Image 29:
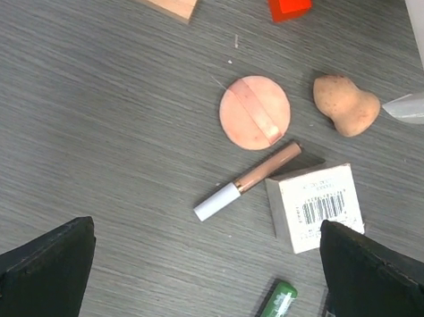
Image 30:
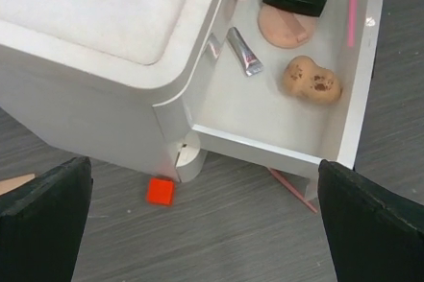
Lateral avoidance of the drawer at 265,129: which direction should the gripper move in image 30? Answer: left
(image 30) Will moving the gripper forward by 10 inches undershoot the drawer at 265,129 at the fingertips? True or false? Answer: False.
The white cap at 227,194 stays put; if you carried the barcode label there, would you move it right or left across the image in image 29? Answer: left
